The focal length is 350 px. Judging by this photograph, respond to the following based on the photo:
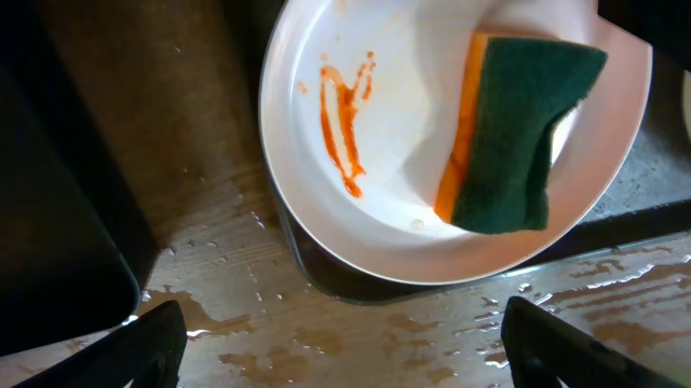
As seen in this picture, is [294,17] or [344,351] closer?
[294,17]

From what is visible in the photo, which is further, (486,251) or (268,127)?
(486,251)

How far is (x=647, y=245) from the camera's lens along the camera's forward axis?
0.227m

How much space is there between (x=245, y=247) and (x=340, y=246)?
5.8 cm

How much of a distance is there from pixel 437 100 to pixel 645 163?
0.136 m

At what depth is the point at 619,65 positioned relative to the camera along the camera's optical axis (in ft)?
0.605

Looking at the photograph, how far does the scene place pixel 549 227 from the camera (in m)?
0.203

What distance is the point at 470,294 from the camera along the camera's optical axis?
0.779 feet

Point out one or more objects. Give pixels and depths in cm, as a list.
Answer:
- sponge (518,134): 16.9 cm

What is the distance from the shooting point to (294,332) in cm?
23.7

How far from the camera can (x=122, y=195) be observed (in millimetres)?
186

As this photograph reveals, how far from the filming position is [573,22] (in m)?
0.176

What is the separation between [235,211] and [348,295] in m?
0.086

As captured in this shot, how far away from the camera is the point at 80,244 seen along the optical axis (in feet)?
0.655

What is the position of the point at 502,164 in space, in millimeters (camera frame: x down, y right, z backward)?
(-15, 78, -175)

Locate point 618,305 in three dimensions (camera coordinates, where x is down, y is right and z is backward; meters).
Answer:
(0.080, 0.197, -0.251)

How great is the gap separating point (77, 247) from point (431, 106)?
0.216 meters

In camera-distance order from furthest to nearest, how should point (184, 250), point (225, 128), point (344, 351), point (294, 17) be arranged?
point (344, 351), point (184, 250), point (225, 128), point (294, 17)
